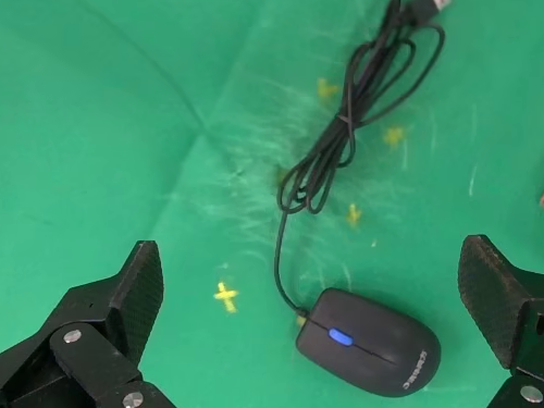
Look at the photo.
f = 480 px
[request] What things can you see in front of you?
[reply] I can see a black wired computer mouse with a bundled cable, a green surface with yellow marks, and the black gripper jaws.
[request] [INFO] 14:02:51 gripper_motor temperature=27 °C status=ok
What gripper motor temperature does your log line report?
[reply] The log line reports a gripper motor temperature of 27 °C.
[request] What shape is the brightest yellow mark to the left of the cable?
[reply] A cross
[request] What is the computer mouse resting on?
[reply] The computer mouse is resting on a green surface.
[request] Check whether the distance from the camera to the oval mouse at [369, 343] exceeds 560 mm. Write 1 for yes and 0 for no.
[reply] 0
